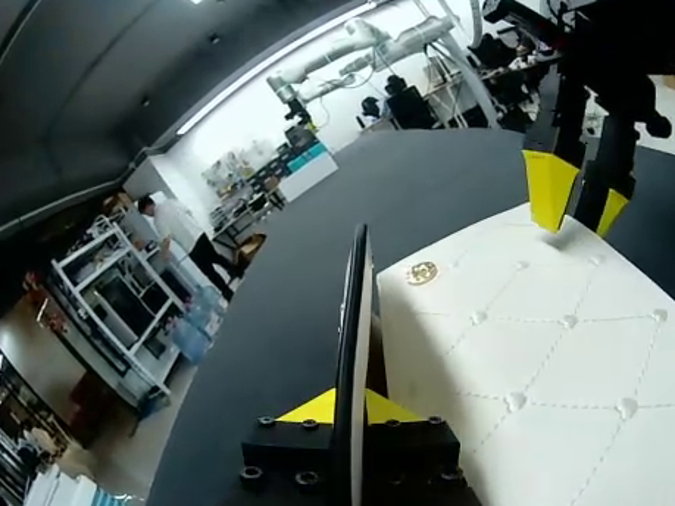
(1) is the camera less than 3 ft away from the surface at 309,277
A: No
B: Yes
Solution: B
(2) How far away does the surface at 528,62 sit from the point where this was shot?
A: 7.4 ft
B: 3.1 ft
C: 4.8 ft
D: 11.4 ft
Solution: C
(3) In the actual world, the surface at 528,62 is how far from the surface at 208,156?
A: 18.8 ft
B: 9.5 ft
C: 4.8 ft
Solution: A
